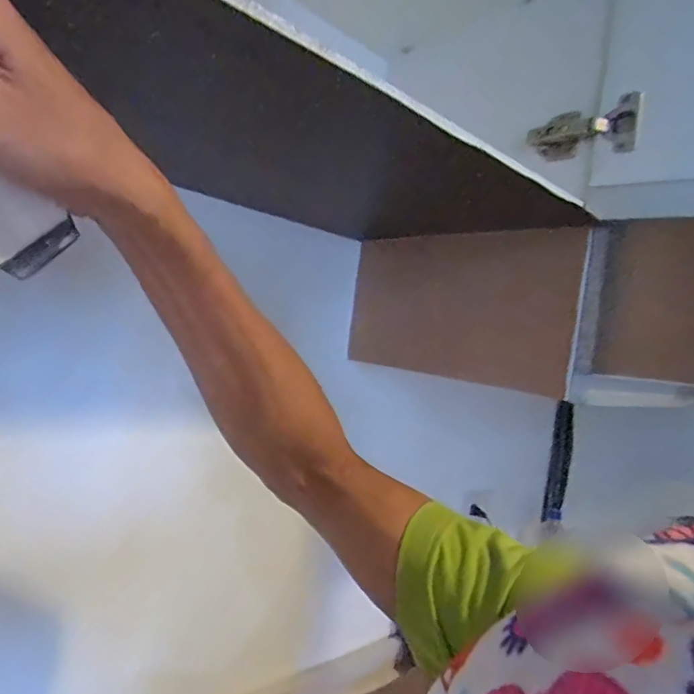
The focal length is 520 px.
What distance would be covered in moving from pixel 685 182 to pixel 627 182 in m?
0.054

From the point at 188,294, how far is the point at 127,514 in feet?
1.943

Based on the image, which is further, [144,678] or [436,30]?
[436,30]

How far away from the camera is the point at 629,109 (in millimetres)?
584

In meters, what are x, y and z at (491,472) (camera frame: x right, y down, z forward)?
(0.333, 0.288, 1.204)

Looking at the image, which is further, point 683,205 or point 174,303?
point 683,205

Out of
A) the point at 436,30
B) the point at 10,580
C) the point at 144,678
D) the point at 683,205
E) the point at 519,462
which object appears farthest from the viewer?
the point at 519,462

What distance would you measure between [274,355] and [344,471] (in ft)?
0.326

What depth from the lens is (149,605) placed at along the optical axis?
79.1 centimetres

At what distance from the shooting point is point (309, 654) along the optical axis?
2.877 ft

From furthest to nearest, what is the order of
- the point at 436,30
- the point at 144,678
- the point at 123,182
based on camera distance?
the point at 436,30 → the point at 144,678 → the point at 123,182

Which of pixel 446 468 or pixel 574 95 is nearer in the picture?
pixel 574 95

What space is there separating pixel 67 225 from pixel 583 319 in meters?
0.556

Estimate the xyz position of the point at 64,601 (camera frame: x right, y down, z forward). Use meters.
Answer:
(-0.384, 0.346, 0.712)

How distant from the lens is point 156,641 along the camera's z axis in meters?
0.788

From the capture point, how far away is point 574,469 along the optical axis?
4.222ft

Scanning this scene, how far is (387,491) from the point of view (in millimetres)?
376

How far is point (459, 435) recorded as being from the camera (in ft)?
3.751

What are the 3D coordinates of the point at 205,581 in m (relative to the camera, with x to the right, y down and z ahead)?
(-0.225, 0.374, 0.835)

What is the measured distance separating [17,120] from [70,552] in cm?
67.6

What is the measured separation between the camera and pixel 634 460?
4.071 ft

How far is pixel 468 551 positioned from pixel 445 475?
940 millimetres

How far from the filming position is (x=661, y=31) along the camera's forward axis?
408 mm
